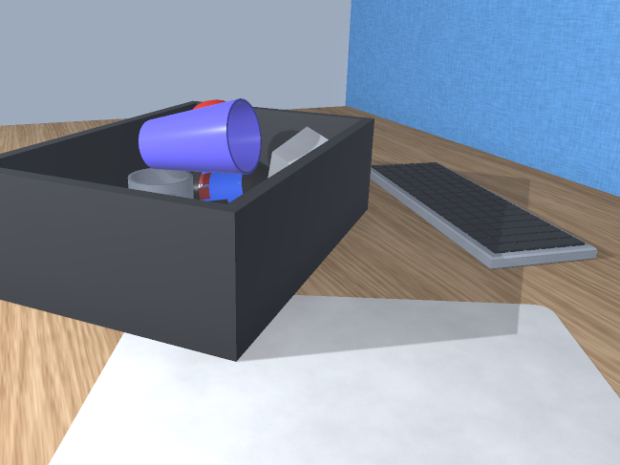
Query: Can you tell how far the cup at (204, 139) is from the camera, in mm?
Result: About 566 millimetres
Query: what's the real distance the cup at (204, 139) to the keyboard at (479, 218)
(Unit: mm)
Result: About 347 millimetres
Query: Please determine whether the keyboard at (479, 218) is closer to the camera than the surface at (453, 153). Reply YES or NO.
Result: YES
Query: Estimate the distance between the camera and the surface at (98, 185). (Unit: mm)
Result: About 441 millimetres
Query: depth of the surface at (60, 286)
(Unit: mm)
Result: About 481 millimetres
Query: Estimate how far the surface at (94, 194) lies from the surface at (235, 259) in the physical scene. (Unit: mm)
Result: About 122 millimetres
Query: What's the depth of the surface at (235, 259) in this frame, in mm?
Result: About 410 millimetres
